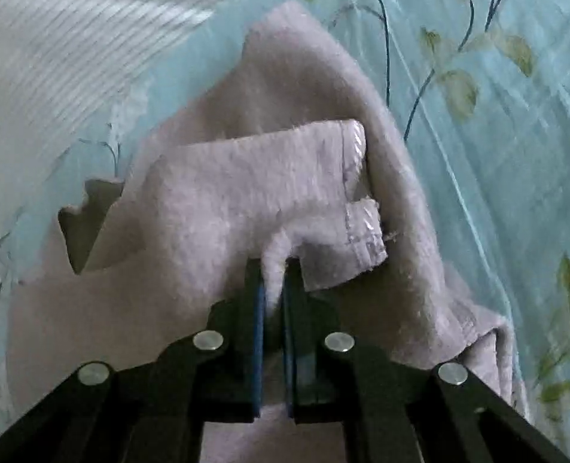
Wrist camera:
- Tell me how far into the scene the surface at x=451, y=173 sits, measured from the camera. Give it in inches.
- about 4.9 inches
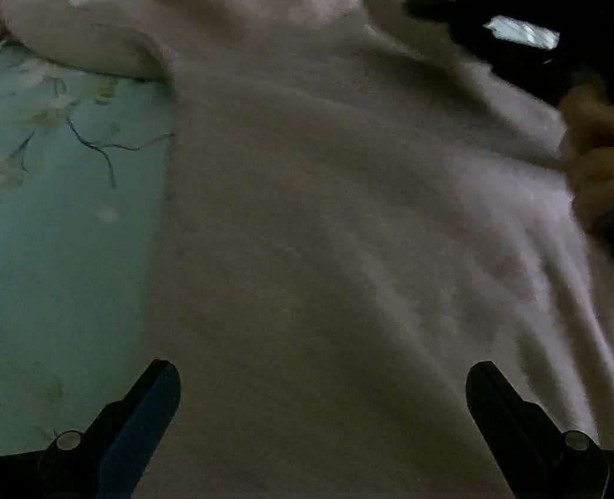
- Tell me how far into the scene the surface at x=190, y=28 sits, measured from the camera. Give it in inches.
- about 10.4 inches
